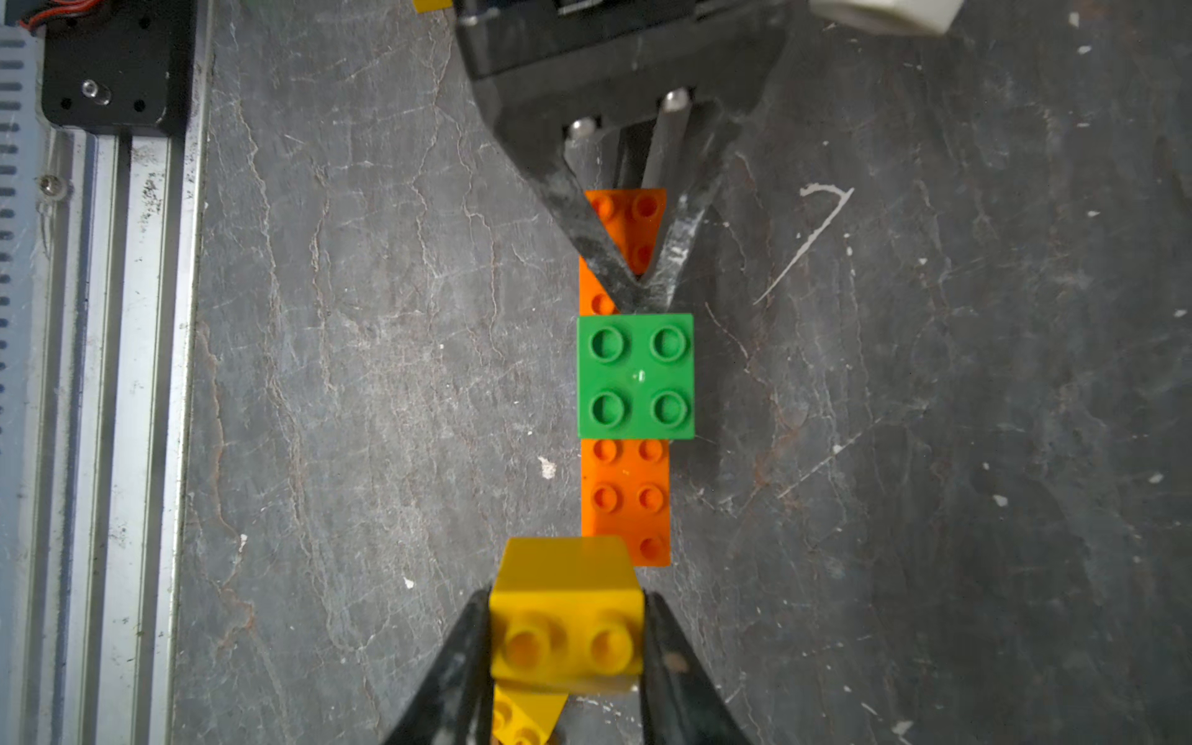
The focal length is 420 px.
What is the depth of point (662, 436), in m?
0.113
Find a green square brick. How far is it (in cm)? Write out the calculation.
Location: (635, 352)
Opposite edges: (577, 377), (694, 376)
Size in pixels = √((694 − 577)² + (377 − 376)²) = 117 px
Physical size ≈ 3.1 cm
Distance = focal length × physical size / size in pixels = 420 × 3.1 / 117 = 11.1 cm
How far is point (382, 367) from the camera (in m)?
0.213
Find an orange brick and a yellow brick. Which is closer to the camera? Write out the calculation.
Orange brick: pixel (623, 467), depth ≈ 14.5 cm
Yellow brick: pixel (565, 601), depth ≈ 8.3 cm
Depths: 8.3 < 14.5
Closer to the camera: yellow brick
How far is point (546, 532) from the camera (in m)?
0.209
